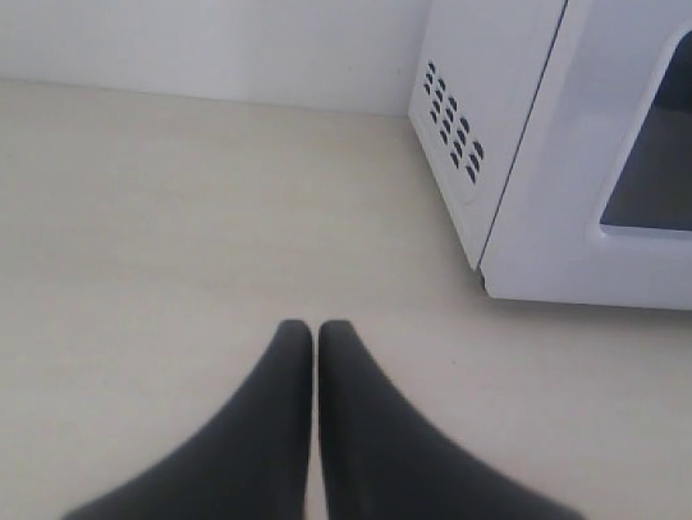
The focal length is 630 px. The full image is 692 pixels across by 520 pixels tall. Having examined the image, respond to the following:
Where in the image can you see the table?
(104, 228)

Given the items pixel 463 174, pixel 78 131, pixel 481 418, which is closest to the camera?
pixel 481 418

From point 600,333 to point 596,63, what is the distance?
19.0cm

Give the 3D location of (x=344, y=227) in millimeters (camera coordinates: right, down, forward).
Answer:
(-1, -26, 496)

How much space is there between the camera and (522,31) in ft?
1.255

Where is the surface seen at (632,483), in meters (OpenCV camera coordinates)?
(0.145, 0.113, 0.337)

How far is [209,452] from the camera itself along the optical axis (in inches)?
2.78

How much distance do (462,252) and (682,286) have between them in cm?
14.6

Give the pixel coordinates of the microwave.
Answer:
[516, 113]

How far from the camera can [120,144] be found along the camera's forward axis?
56.0cm

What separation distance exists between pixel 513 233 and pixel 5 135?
44.4 centimetres

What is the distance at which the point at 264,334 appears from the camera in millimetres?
386

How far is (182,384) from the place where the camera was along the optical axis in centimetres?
34.6

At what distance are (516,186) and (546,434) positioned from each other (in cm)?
14.2

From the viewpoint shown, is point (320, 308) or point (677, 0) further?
point (320, 308)

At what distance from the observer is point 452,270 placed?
0.467 metres

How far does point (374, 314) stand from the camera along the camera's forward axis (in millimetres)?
415

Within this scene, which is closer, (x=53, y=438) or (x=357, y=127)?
(x=53, y=438)

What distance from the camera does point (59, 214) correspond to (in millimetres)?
460
